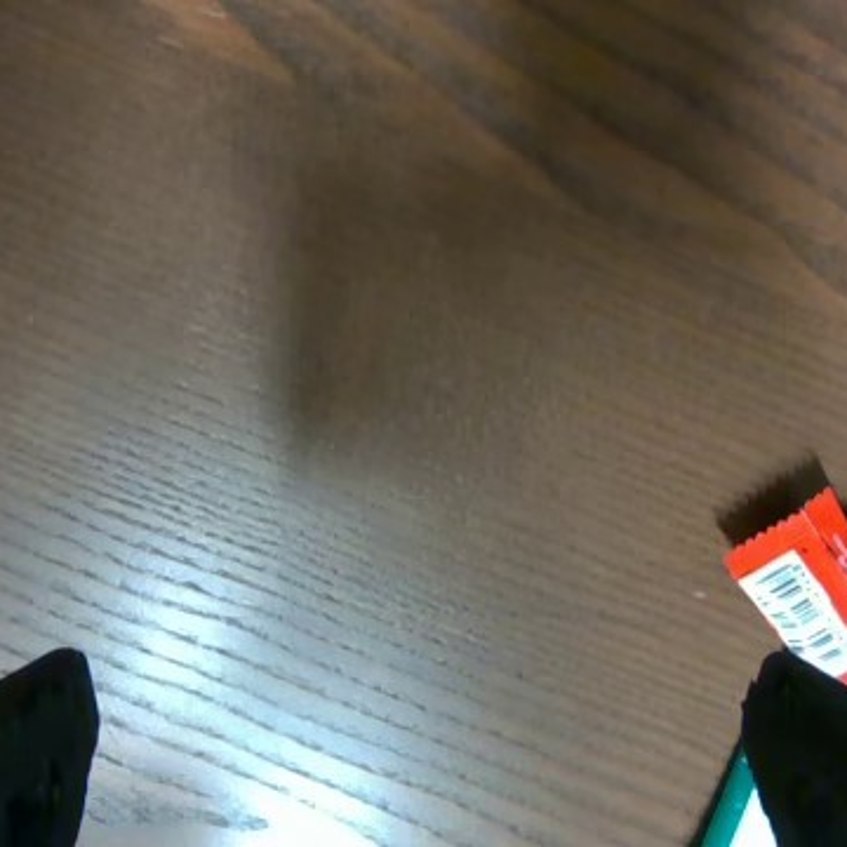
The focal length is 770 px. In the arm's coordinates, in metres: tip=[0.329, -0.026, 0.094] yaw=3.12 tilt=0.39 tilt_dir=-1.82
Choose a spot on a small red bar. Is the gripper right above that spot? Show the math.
Small red bar: pixel (834, 617)
Going straight down, the gripper lands at: (375, 524)
Error right in the image ≈ 0.113 m
Error up in the image ≈ -0.021 m
Image right, in the arm's axes = (cos(yaw), sin(yaw)) = (cos(3.12), sin(3.12)) = (-1.000, 0.022)
Image up, in the arm's axes = (-sin(yaw), cos(yaw)) = (-0.022, -1.000)
Move = error right × image right + error up × image up = 0.113 × (-1.000, 0.022) + (-0.021) × (-0.022, -1.000) = (-0.113, 0.023) m
Goal = tip + move = (0.329, -0.026) + (-0.113, 0.023) = (0.216, -0.003) m
Length of the move = √((-0.113)² + 0.023²) = 0.115 m
Lined up (within 0.02 m)? 0.115 ≥ 0.02, so no
